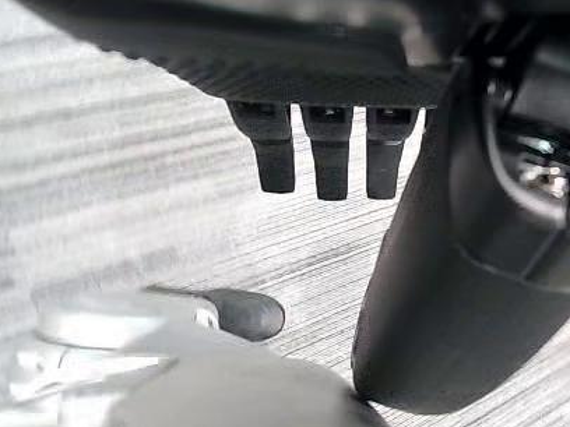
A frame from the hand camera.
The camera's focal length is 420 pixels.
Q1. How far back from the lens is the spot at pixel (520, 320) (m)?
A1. 0.058 m.

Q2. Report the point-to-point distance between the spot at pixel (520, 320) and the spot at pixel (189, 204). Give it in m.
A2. 0.561 m.

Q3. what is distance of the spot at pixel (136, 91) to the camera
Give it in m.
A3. 0.605 m.

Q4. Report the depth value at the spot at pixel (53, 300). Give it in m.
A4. 0.567 m.

